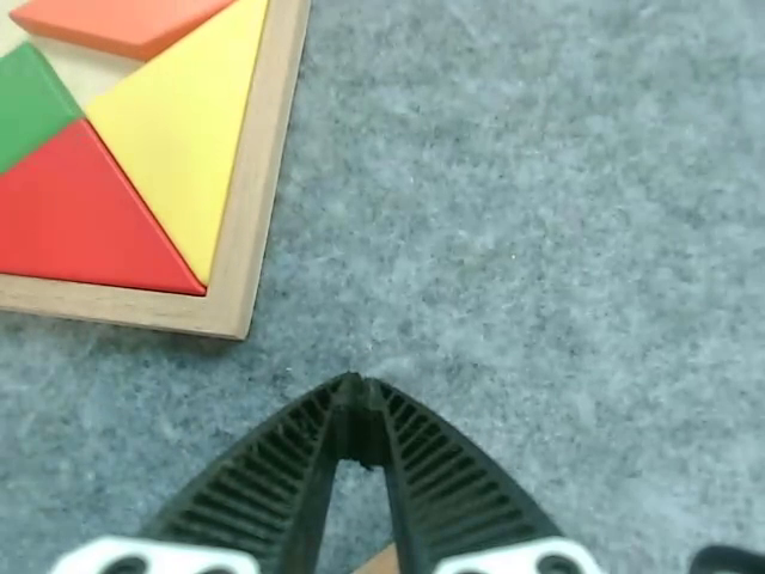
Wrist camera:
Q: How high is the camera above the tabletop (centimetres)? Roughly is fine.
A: It's 14 centimeters up.
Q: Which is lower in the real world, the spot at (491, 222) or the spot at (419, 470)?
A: The spot at (491, 222) is lower.
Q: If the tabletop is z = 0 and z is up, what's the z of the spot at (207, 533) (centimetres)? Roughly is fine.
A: Its height is 6 centimeters.
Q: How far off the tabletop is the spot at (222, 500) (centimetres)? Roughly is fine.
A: It's 6 centimeters up.
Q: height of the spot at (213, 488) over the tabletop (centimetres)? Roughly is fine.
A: It's 5 centimeters up.
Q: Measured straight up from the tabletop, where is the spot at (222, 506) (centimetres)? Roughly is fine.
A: Its height is 6 centimeters.
